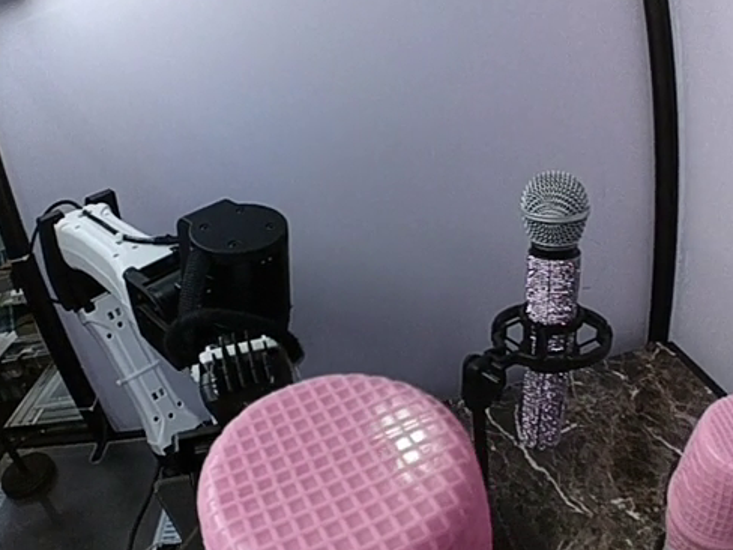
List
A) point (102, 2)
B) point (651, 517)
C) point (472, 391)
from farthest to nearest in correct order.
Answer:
point (102, 2) > point (651, 517) > point (472, 391)

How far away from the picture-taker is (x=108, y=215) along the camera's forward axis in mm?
463

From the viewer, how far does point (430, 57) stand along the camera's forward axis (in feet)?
2.10

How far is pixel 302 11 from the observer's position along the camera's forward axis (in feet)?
1.97

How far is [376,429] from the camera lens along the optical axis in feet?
0.24

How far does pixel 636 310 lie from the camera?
32.69 inches

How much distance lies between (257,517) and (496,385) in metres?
0.29

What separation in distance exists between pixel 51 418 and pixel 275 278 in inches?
35.02

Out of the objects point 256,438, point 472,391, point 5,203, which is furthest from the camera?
point 5,203

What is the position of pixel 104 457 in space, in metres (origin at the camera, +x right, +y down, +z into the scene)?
(-0.449, 0.316, 0.770)

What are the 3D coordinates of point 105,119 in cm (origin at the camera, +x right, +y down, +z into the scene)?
(-35.9, -21.3, 62.5)

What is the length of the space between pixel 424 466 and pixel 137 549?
2.281 ft

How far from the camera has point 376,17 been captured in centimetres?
61.2

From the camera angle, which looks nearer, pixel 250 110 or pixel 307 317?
pixel 250 110

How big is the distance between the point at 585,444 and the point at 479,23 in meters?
0.59

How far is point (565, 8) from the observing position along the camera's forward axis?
62.2 centimetres

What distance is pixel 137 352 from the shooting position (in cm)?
53.8

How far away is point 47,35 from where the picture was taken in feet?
1.86

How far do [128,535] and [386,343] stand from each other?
1.600 feet

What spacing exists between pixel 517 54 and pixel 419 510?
70.2 cm

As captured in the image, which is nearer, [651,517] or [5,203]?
[651,517]

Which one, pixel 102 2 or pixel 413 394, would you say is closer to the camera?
pixel 413 394

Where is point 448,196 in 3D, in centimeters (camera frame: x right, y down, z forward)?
(11.6, -11.1, 71.8)
